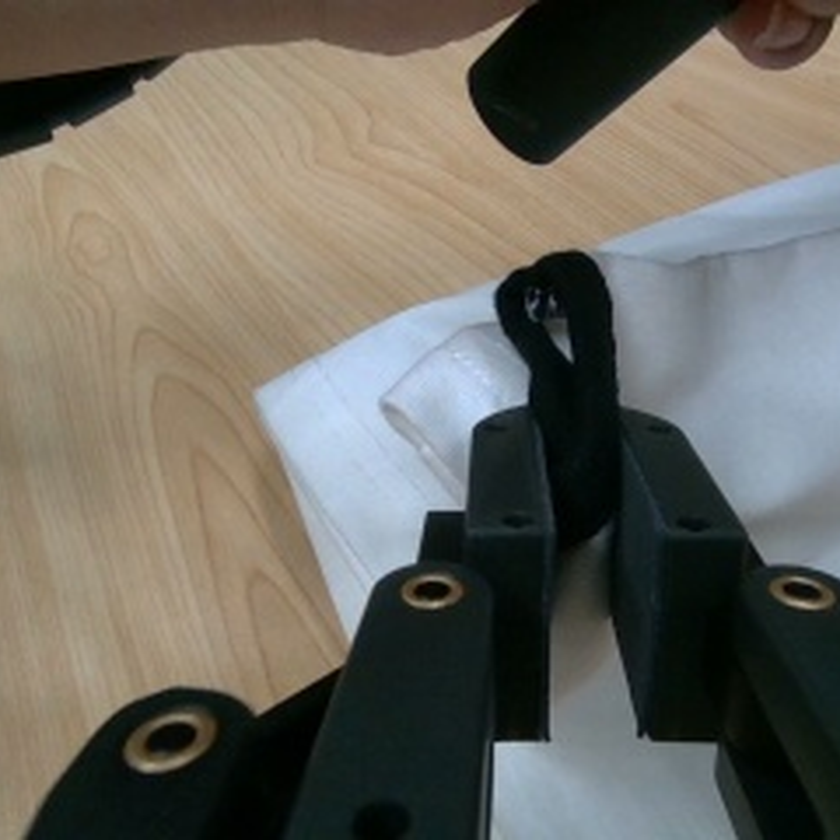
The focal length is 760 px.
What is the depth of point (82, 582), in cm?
19.8
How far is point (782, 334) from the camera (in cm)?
13.1
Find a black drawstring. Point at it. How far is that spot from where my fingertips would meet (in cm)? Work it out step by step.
Where the fingertips would meet: at (559, 463), depth ≈ 11.2 cm
Black drawstring: at (586, 390), depth ≈ 9.8 cm
Forward = object depth − fingertip depth = 9.8 − 11.2 = -1.4 cm
Right of the fingertips ≈ 0.2 cm
Down from the fingertips ≈ -1.0 cm
Straight-line distance = √(forward² + right² + down²) = √((-1.4)² + 0.2² + (-1.0)²) = 1.7 cm
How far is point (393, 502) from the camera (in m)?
0.19
